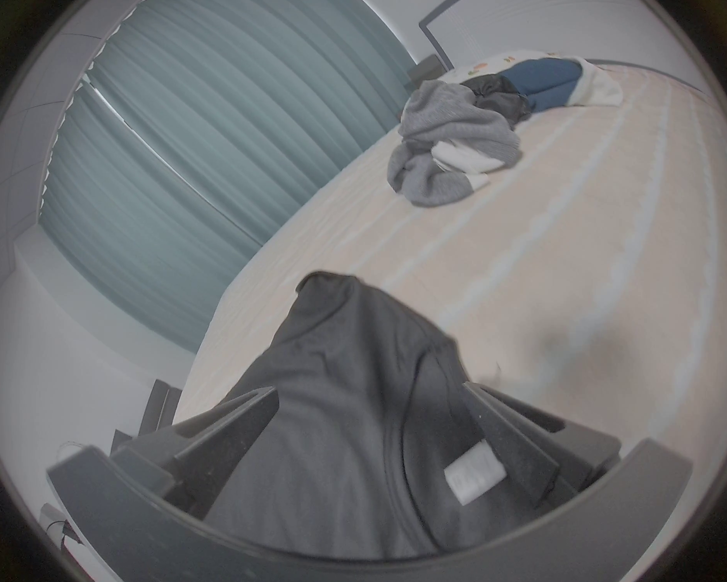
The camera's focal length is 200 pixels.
Query: Which one is more in the foreground, pixel <471, 226> or pixel <516, 368>?
Result: Comparing how far pixel <471, 226> and pixel <516, 368> are from the camera, the nearer is pixel <516, 368>.
Query: What's the camera depth reading for pixel <453, 442>?
Result: The camera is separated from pixel <453, 442> by 9.2 cm.
Query: Please tell me the depth of pixel <337, 306> as seen from the camera.
Result: The distance between the lens and pixel <337, 306> is 22.5 cm.
